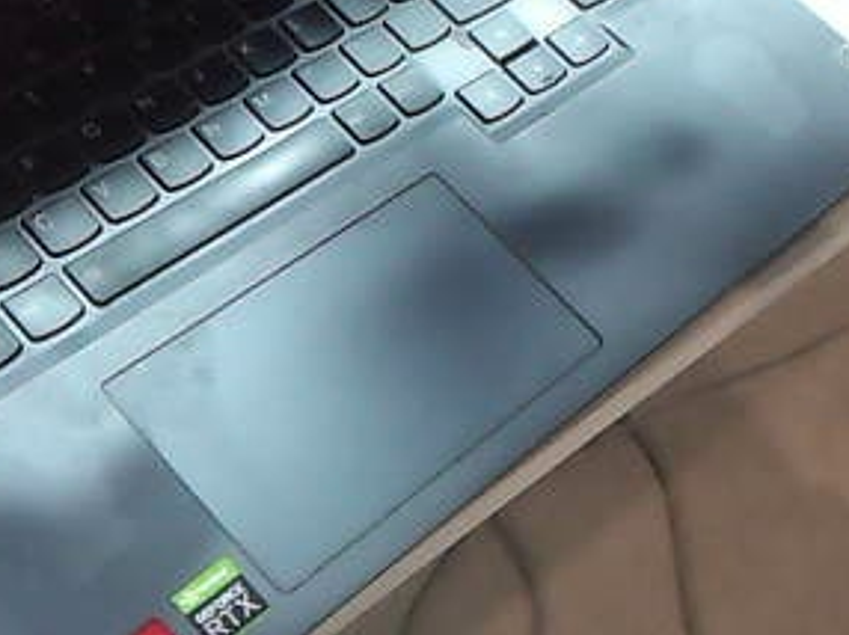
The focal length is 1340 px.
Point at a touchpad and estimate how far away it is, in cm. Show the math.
Location: (351, 378)
Opposite edges: (277, 274), (439, 475)
Apparent size = √((439 - 277)² + (475 - 274)²) = 258 px
Actual size ≈ 7.4 cm
Distance from the camera = focal length × actual size / apparent size = 1340 × 7.4 / 258 = 38.4 cm
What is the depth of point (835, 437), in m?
1.37
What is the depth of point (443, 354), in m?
0.38
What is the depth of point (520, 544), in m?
1.24
